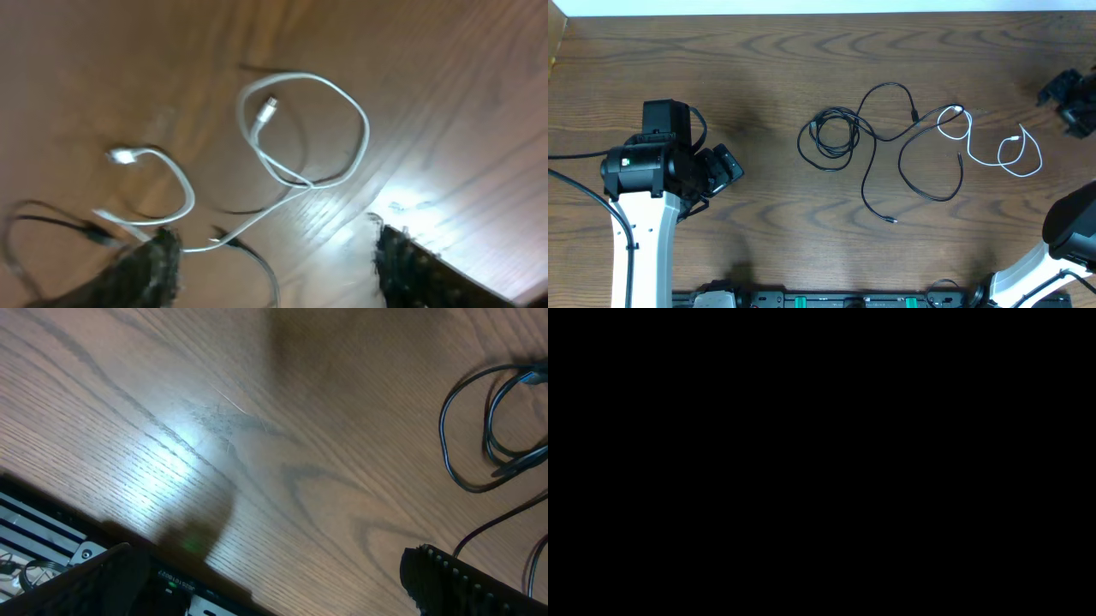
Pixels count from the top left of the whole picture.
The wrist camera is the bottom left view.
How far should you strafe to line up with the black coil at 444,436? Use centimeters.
18 cm to the right
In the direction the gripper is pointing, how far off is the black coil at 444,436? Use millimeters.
215 mm
